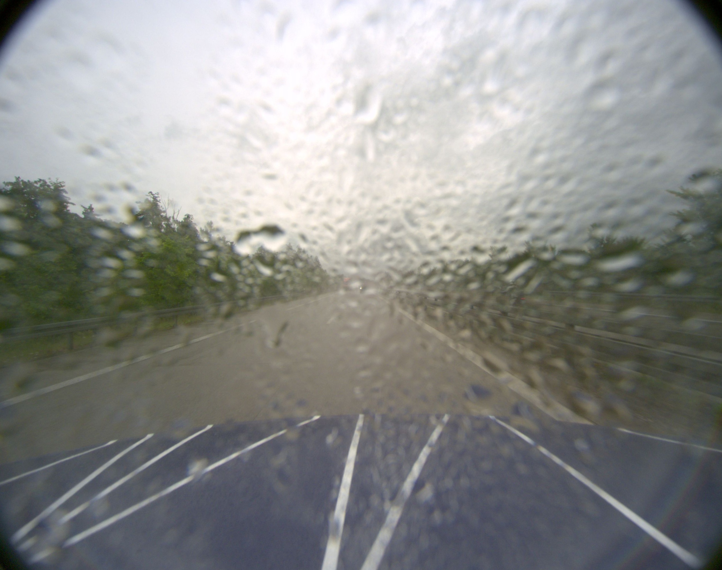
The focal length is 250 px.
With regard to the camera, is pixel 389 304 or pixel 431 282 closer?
pixel 389 304

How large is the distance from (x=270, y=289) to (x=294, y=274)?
1275 centimetres

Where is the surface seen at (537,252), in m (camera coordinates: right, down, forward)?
(18.93, -3.83, 27.38)

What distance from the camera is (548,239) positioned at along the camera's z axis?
2713 cm

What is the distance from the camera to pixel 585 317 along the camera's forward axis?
27.8 ft

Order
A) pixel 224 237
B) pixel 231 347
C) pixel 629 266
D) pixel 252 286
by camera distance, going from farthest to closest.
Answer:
pixel 224 237 → pixel 252 286 → pixel 629 266 → pixel 231 347

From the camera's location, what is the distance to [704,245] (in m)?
13.5

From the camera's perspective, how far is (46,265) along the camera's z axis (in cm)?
964

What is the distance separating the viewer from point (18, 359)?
6898 mm

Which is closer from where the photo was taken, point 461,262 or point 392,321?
point 392,321

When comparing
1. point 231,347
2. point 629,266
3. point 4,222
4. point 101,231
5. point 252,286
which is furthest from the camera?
point 101,231

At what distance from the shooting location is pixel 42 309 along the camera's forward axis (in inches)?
337

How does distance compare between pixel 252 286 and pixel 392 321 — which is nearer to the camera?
pixel 392 321

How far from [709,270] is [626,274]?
3974 mm

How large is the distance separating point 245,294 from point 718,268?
102ft

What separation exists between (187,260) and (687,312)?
1042 inches

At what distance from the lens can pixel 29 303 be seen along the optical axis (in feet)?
27.4

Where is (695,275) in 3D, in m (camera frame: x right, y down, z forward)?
(20.13, -0.74, 15.32)

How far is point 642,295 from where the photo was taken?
47.3 feet

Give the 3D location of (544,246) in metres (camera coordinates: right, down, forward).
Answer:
(19.51, -4.44, 27.23)

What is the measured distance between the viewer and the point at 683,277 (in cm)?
1557

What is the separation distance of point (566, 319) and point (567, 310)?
0.35m

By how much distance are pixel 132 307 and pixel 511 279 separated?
3646 cm
